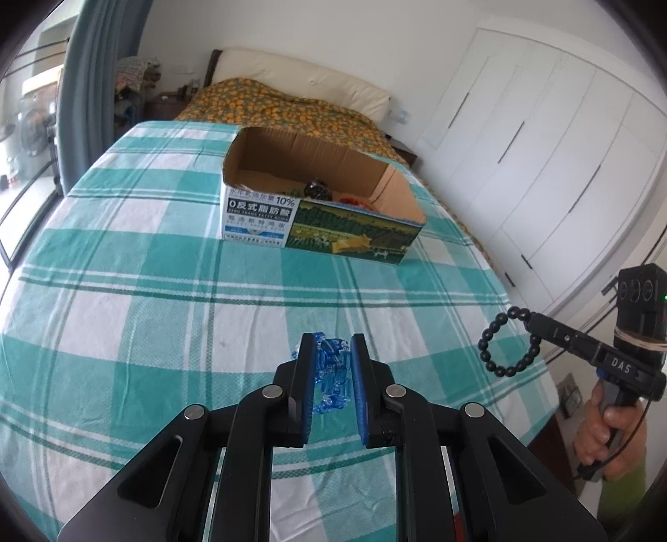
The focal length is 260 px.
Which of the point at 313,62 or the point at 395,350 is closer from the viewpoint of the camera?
the point at 395,350

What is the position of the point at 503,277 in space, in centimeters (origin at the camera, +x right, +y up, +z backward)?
(140.3, -0.8, -175.5)

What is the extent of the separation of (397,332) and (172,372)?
0.833 feet

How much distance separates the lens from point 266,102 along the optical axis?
161.1 centimetres

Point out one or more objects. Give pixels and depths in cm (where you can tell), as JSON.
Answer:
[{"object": "checked cloth", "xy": [175, 317], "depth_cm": 21.7}, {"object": "blue glass bracelet", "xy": [332, 367]}]

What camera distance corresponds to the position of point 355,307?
12.29 inches

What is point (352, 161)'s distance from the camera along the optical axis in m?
0.453

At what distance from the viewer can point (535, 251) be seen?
1481mm

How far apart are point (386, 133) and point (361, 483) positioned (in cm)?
298.2

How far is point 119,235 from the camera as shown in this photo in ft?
0.800

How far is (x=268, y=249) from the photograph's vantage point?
32.6 cm

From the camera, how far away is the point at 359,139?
191.6 centimetres

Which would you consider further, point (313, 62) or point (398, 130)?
point (398, 130)

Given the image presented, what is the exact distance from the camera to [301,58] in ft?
5.517

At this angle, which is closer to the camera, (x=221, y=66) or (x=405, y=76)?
(x=221, y=66)

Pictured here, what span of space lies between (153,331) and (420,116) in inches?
123.41

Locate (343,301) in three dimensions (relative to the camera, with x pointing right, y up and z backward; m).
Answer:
(0.015, -0.031, -0.311)

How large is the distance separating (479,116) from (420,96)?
2.380ft
